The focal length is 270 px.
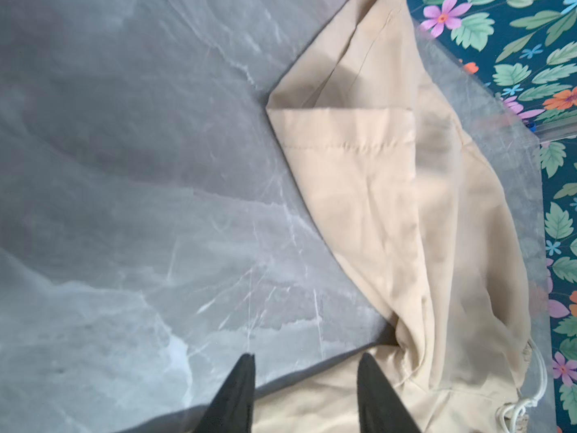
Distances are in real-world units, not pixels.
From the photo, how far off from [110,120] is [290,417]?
204mm

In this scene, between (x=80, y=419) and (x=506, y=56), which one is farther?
(x=506, y=56)

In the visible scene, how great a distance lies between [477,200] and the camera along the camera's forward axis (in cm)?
37.1

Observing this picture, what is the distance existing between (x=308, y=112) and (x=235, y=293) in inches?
4.79

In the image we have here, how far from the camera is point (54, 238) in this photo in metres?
0.135

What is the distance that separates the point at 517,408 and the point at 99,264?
509 millimetres

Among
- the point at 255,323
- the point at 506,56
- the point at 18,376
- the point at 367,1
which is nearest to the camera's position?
the point at 18,376

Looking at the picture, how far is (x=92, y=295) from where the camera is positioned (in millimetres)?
141

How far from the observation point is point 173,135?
0.165 m

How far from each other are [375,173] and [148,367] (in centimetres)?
17.3

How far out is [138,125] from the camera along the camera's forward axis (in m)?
0.156

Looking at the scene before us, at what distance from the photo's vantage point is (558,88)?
46.8cm

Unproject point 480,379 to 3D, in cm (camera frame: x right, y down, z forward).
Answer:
(23.4, 18.4, 31.5)

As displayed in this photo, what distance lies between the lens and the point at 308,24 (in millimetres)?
227

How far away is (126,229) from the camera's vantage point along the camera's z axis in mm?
150

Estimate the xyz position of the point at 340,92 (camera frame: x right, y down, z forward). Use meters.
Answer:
(0.047, -0.104, 0.241)

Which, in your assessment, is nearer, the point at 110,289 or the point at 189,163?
the point at 110,289

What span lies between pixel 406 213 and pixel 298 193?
81 mm

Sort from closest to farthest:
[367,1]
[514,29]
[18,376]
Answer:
[18,376] → [367,1] → [514,29]

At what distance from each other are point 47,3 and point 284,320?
0.686 feet

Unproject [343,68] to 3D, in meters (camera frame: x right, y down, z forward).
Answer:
(0.050, -0.127, 0.245)

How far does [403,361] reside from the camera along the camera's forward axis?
0.234 m

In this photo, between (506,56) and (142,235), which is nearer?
(142,235)
